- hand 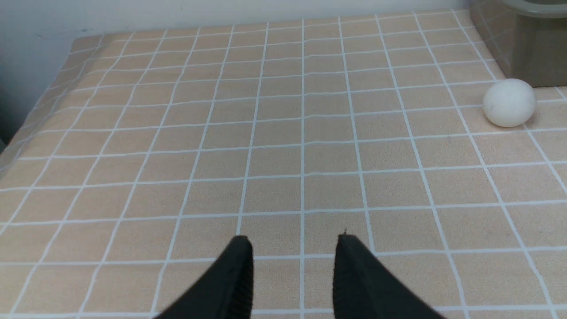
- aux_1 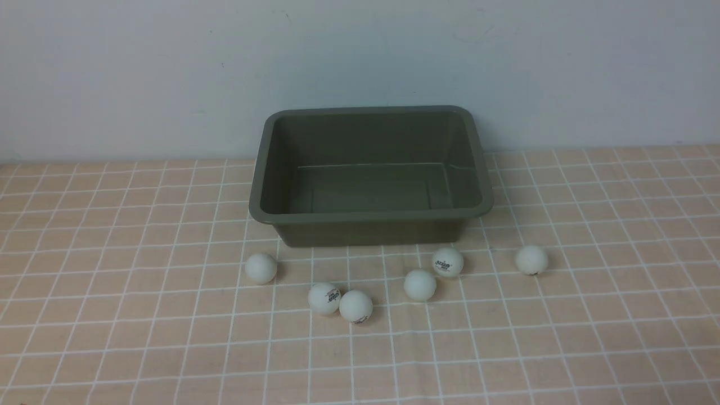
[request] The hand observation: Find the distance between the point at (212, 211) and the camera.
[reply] approx. 313 mm
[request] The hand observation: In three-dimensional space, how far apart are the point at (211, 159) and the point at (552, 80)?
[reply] approx. 323 mm
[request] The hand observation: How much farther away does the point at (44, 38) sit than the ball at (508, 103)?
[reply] approx. 276 mm
